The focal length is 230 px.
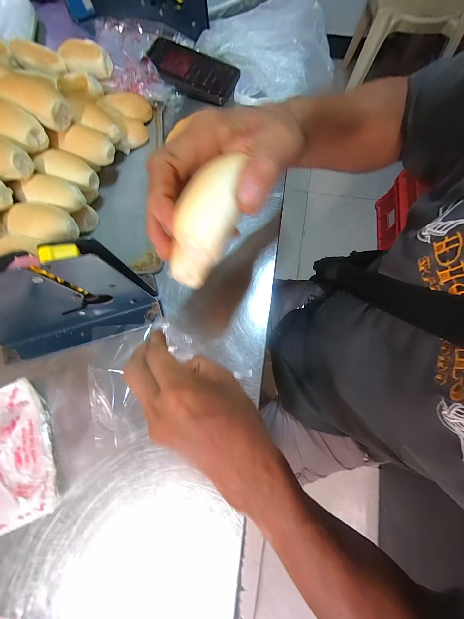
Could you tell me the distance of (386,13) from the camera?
0.812 m

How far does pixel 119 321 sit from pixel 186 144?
0.238 m

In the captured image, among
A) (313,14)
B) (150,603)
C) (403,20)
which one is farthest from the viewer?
(403,20)

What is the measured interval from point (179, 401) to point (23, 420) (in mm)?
254

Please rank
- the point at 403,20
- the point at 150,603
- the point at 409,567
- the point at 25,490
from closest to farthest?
the point at 25,490 → the point at 150,603 → the point at 409,567 → the point at 403,20

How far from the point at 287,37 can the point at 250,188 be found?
470 mm

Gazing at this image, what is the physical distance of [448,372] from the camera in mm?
181

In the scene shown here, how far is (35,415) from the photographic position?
0.940ft

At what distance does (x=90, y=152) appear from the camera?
0.327 meters

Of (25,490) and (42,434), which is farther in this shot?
(42,434)

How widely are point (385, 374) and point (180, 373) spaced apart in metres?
0.217

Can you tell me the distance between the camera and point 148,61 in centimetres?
37.7

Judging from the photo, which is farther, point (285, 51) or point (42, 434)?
point (285, 51)

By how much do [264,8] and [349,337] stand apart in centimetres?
56.7

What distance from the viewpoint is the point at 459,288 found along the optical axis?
0.175 metres

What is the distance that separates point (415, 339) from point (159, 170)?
25.9 cm

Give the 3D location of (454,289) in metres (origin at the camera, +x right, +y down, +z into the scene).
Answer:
(0.171, -0.015, 0.179)

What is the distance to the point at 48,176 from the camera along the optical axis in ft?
0.998

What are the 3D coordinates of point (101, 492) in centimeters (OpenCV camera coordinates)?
(-15.2, 21.4, 27.2)

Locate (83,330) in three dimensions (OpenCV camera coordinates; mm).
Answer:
(-200, 28, 312)

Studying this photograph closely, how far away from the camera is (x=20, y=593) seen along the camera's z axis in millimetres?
249

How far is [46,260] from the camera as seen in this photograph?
177mm

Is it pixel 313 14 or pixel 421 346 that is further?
pixel 313 14
